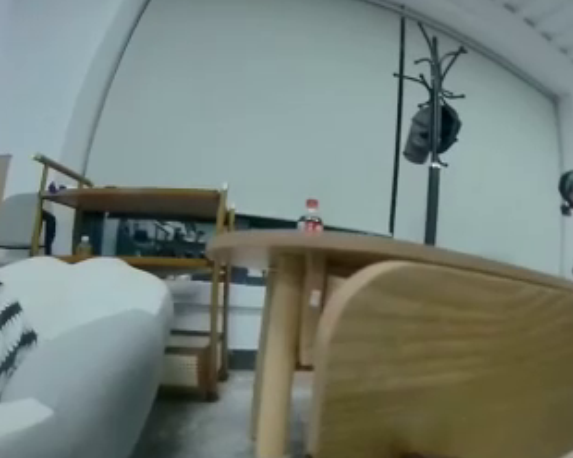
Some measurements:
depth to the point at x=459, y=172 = 1.68 meters.
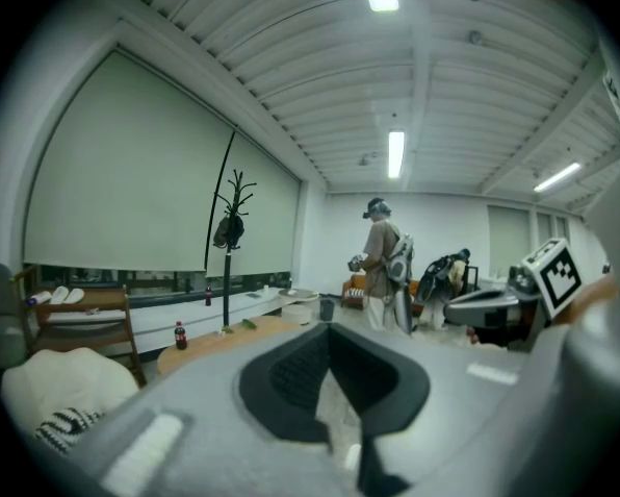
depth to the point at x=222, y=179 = 1.65 meters.
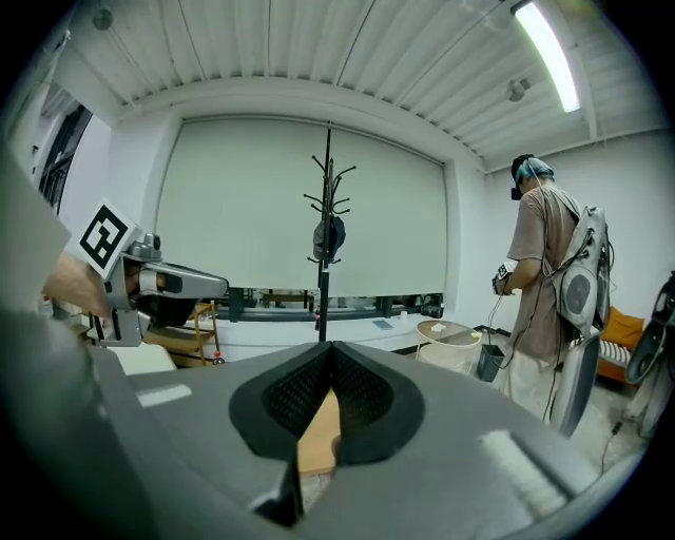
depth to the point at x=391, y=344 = 1.51 meters.
